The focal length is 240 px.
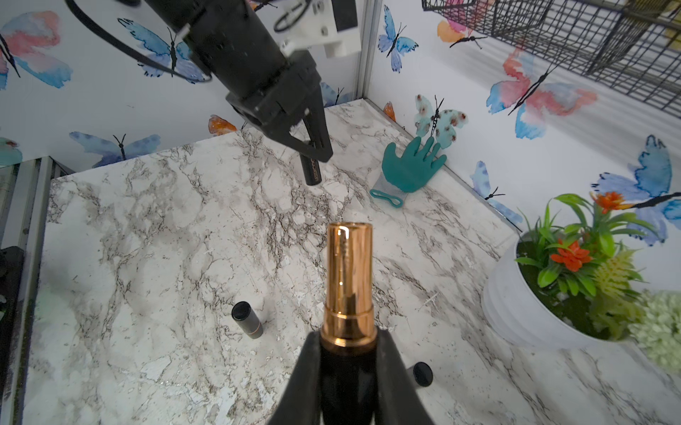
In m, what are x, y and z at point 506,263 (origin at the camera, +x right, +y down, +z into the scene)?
(0.202, 0.060, 0.292)

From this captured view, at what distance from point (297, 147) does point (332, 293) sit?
17.2 cm

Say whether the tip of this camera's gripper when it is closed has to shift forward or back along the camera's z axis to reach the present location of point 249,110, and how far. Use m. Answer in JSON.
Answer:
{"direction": "forward", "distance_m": 0.095}

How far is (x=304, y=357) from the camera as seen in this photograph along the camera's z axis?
0.080 metres

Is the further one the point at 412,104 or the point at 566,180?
the point at 412,104

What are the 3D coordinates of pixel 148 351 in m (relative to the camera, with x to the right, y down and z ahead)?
(-0.237, 0.160, 0.291)

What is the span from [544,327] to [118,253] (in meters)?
0.570

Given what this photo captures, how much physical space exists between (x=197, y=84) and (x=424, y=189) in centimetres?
54.1

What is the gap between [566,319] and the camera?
0.880 ft

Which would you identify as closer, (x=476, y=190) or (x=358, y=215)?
(x=358, y=215)

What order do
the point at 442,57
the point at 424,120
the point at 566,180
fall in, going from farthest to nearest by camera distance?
1. the point at 424,120
2. the point at 442,57
3. the point at 566,180

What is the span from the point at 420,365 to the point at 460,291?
175mm

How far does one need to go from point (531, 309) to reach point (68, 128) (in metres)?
0.802

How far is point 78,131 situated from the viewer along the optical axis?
0.469 m

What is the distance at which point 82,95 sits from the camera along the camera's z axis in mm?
441

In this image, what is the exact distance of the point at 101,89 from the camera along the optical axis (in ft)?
1.476

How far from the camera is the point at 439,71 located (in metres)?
0.520

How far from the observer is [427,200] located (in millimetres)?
482

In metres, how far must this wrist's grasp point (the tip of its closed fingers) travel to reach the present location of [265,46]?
0.194

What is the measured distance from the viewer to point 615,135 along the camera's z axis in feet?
1.084

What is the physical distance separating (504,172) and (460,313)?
287mm

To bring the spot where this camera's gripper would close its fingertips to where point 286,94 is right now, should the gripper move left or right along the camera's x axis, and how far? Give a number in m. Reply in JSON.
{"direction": "left", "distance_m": 0.044}

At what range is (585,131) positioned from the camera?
355 millimetres

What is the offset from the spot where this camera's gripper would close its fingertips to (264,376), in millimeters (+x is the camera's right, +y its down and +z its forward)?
(-94, 135, 190)

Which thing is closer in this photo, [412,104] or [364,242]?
[364,242]

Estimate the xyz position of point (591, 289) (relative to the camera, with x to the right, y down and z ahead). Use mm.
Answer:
(229, 68, 219)

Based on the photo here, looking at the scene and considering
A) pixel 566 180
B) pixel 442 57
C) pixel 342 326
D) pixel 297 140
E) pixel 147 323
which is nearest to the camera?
pixel 342 326
